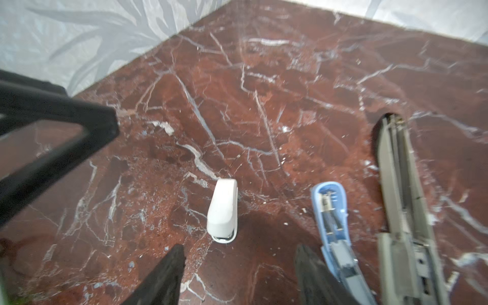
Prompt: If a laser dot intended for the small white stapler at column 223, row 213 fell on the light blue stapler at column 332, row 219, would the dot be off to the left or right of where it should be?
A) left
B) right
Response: B

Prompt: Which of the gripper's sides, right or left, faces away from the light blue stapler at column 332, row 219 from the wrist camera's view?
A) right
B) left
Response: B

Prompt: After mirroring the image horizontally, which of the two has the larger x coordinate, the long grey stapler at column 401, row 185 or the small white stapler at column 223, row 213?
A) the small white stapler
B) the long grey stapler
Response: A

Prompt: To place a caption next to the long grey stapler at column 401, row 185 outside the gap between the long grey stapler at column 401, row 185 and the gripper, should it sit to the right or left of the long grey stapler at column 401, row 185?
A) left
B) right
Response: B

